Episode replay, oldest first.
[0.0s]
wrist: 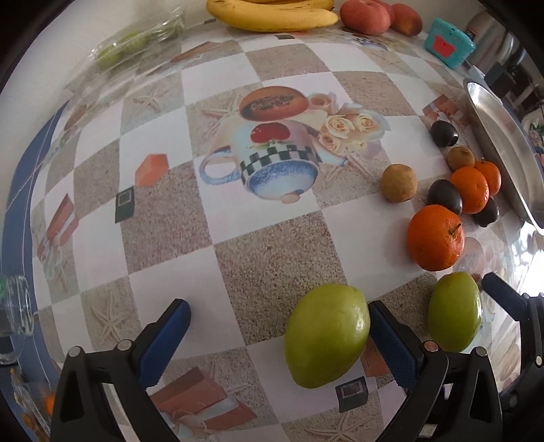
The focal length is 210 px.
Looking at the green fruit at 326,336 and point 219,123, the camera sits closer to the green fruit at 326,336.
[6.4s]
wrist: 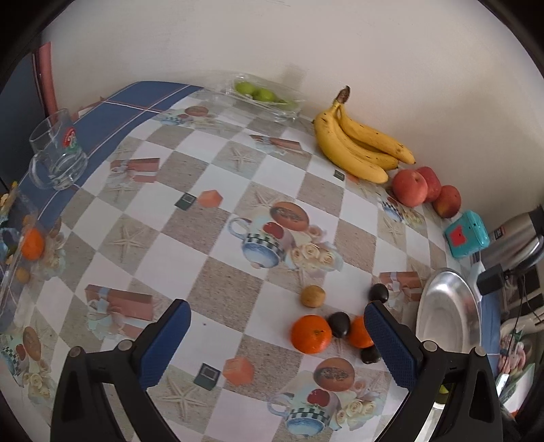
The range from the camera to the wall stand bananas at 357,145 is 34.6 cm.
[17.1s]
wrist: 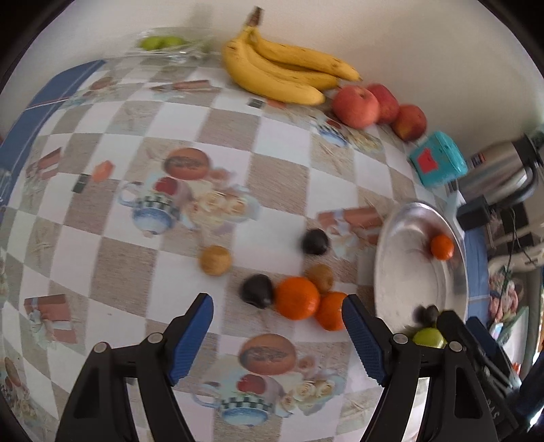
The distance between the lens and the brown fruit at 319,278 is 17.5 cm.
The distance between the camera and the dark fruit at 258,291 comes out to 16.1 cm.
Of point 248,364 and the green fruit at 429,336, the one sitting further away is the green fruit at 429,336.
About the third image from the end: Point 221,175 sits 11.8 cm from the camera.
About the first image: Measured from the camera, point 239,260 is 11.1 cm away.
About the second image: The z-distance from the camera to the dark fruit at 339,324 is 19.8 cm.
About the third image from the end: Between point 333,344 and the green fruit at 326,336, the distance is 0.4 cm.
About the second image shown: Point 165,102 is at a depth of 34.4 cm.
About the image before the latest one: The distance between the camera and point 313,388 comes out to 17.7 cm.
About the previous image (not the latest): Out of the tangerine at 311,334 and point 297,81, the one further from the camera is point 297,81.
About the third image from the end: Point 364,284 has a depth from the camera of 10.8 cm.
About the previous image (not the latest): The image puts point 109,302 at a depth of 16.5 cm.
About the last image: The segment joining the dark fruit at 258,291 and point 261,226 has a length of 6.5 cm.
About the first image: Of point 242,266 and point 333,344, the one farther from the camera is point 242,266.
